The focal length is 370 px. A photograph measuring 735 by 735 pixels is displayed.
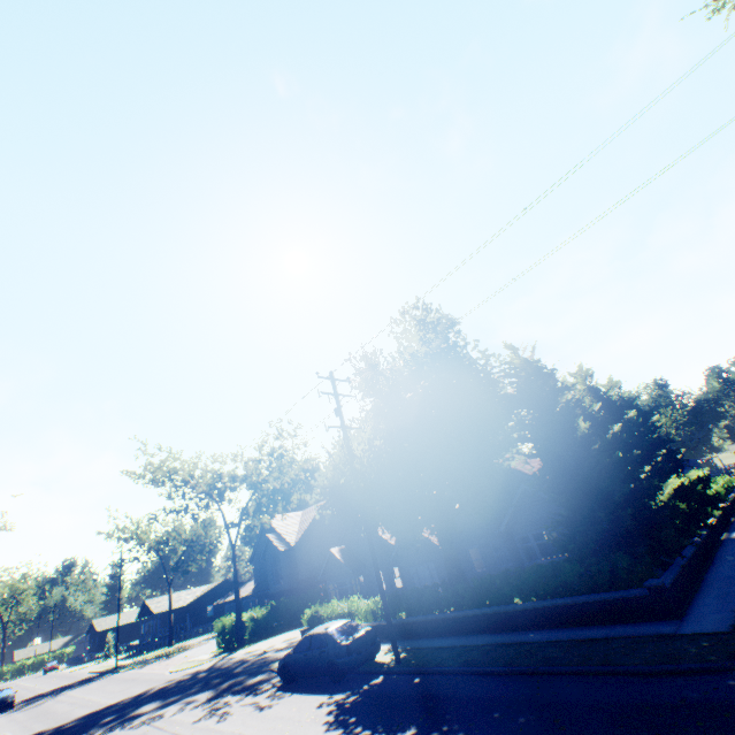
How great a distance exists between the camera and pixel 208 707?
48.2 feet

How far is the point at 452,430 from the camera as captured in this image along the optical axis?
16.4 metres

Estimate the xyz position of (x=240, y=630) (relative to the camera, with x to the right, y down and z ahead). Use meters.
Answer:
(-10.38, 21.80, 30.11)

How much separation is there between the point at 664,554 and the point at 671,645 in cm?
483

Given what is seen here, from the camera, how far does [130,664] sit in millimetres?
39771

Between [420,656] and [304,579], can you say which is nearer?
[420,656]

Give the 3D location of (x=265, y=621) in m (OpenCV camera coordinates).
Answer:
(-8.84, 22.17, 31.73)

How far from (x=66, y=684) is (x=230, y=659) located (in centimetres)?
3012

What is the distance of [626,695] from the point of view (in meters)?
7.24

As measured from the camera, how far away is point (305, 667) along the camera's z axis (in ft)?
47.0

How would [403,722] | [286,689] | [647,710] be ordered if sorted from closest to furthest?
[647,710]
[403,722]
[286,689]

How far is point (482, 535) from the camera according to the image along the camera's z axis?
81.9 feet

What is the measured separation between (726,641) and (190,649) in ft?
155

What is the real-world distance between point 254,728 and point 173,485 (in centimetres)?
3183

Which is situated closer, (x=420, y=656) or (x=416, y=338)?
(x=420, y=656)

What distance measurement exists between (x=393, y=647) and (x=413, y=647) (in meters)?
2.02

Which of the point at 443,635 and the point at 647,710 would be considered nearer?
the point at 647,710

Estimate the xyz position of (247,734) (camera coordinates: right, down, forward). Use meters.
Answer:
(-3.51, 10.84, 10.75)

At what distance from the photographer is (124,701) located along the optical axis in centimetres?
2091

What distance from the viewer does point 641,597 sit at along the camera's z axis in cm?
1069

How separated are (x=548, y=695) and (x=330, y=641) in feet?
28.0

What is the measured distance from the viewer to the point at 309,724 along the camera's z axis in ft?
33.5

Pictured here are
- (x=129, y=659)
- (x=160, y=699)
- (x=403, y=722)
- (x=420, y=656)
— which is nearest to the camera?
(x=403, y=722)
